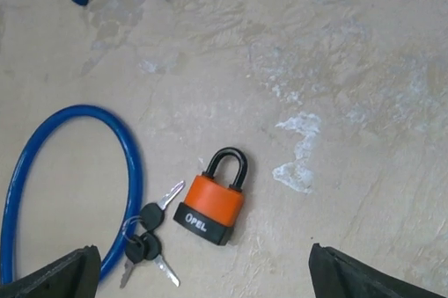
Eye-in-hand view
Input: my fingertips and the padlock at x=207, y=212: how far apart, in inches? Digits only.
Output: 5.5
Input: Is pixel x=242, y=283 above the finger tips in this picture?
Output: no
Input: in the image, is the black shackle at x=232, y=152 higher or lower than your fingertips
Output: higher
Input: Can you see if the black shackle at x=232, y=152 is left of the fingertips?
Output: no
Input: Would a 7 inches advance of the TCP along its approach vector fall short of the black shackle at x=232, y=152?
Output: no
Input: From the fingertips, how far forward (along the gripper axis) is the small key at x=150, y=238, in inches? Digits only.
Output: 4.1
